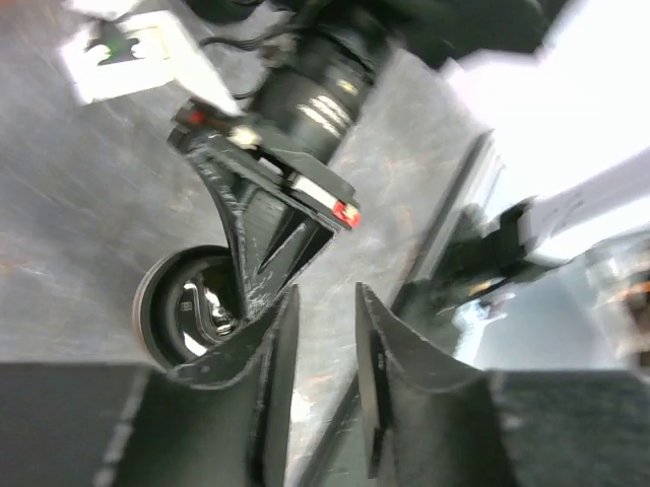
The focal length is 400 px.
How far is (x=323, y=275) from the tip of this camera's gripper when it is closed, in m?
0.284

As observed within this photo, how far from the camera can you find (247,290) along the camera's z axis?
24.2 centimetres

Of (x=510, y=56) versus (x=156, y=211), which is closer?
(x=510, y=56)

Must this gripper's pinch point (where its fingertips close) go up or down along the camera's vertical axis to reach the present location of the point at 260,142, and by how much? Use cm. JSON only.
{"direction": "up", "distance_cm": 6.6}

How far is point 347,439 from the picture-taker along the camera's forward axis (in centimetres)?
40.3

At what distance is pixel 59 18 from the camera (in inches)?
13.44

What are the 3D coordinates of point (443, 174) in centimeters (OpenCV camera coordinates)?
(16.8, -10.6, 59.6)

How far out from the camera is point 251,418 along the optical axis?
6.4 centimetres

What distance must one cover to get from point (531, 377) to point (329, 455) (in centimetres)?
40.5

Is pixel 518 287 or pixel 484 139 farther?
pixel 484 139

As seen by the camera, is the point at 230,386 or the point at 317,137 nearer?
the point at 230,386

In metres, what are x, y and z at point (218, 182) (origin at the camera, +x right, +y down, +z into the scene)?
(-0.055, -0.031, 0.197)

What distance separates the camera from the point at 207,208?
14.83 inches

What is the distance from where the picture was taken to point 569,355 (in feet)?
2.209

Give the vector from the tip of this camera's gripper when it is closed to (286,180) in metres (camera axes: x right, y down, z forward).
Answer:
(-0.021, -0.052, 0.058)

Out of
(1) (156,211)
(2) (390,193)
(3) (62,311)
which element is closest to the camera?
(3) (62,311)

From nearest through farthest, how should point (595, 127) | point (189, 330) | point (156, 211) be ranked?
point (189, 330)
point (156, 211)
point (595, 127)

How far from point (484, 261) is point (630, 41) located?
38.0 centimetres

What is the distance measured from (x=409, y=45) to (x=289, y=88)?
0.062 metres

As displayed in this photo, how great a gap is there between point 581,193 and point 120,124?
43.7cm

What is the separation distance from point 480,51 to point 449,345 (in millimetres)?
405

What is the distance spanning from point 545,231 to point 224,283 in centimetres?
33.9

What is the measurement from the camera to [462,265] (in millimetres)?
543

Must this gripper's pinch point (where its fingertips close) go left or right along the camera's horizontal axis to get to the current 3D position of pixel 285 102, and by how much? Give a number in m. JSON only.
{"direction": "left", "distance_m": 0.021}

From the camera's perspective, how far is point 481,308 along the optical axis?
57.0cm

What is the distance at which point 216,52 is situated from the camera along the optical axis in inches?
16.64

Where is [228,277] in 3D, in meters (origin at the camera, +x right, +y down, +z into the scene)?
(-0.067, 0.021, 0.260)
